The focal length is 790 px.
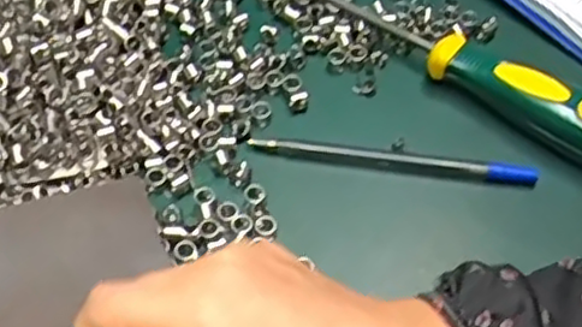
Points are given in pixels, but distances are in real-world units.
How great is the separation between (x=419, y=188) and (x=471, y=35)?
0.357ft

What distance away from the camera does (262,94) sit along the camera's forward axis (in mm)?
421

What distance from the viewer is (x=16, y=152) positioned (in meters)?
0.370

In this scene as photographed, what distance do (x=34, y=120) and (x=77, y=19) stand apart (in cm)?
7.0

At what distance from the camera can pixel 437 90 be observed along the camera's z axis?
42.5cm

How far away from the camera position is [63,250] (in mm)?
327

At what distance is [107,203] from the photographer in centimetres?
34.5

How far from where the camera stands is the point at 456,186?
390 millimetres

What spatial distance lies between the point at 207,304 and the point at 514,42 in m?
0.275

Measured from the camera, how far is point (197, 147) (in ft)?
1.303

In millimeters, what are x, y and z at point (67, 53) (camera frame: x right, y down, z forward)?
(-115, -56, 405)

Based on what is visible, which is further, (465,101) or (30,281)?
(465,101)

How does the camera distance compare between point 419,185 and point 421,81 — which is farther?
point 421,81

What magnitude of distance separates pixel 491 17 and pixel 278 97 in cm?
12.7

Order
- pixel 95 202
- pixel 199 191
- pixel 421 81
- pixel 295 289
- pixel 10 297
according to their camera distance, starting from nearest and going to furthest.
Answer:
1. pixel 295 289
2. pixel 10 297
3. pixel 95 202
4. pixel 199 191
5. pixel 421 81

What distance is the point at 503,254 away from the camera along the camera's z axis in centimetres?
38.0

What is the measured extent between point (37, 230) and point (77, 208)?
0.020 metres

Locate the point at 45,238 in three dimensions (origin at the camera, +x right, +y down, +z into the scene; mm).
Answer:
(-105, 32, 330)

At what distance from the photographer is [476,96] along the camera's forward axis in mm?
412

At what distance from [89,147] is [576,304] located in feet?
0.769

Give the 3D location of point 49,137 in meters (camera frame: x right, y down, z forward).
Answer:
(-0.116, -0.012, 0.377)

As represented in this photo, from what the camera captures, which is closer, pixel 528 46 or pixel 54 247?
pixel 54 247

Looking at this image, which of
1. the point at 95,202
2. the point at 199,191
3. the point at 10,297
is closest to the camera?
the point at 10,297
